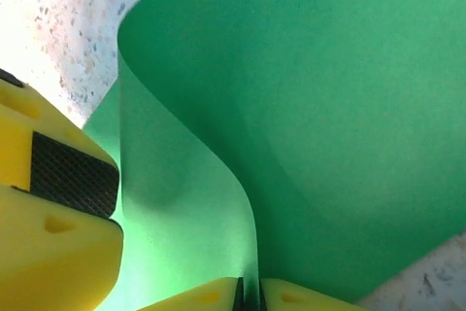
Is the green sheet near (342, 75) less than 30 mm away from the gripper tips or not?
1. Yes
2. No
2. No
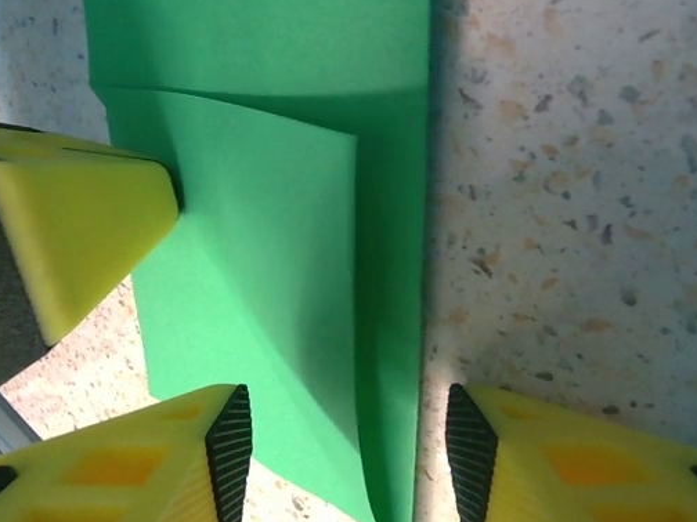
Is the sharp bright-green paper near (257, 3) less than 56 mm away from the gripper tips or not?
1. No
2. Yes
1. No
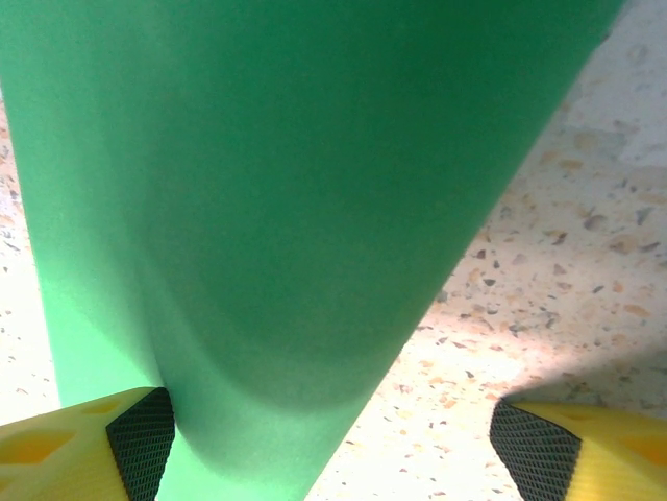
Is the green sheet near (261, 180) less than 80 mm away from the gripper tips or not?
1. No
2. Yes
2. Yes
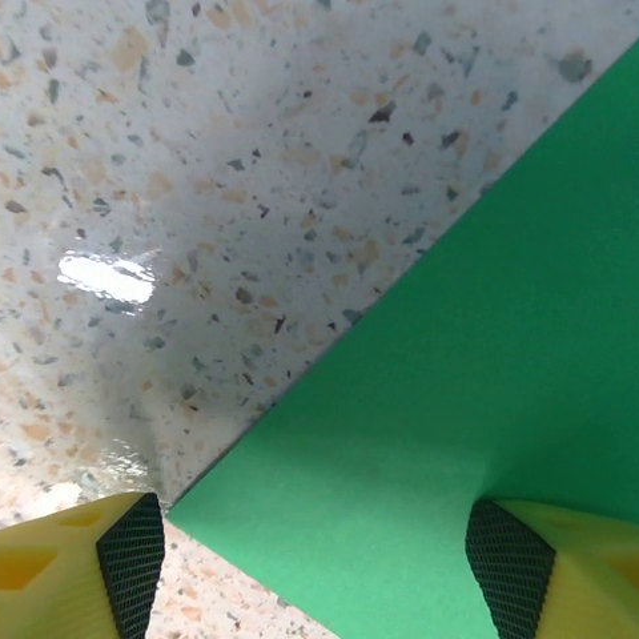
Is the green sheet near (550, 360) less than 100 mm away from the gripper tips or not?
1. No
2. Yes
2. Yes
